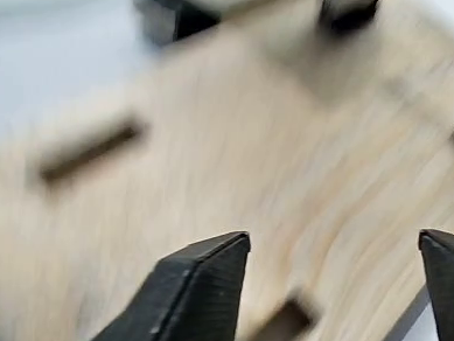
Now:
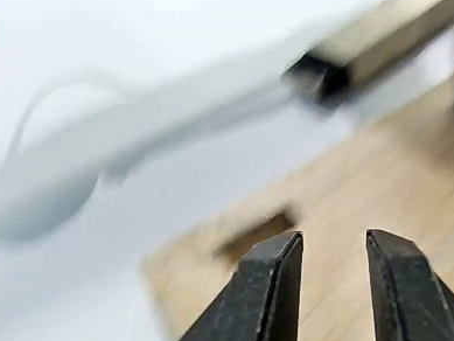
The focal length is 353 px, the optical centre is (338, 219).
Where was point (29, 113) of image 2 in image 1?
out of view
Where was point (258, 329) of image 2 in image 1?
on the gripper
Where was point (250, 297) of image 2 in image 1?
on the gripper
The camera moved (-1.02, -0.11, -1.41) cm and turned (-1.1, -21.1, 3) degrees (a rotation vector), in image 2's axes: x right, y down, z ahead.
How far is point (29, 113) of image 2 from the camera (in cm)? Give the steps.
Match in image 1: out of view, so can't triangulate
Estimated depth ≈ 28.2 cm
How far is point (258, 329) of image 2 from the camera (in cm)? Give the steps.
Match in image 1: it moves with the camera, so can't triangulate
Estimated depth ≈ 6.2 cm
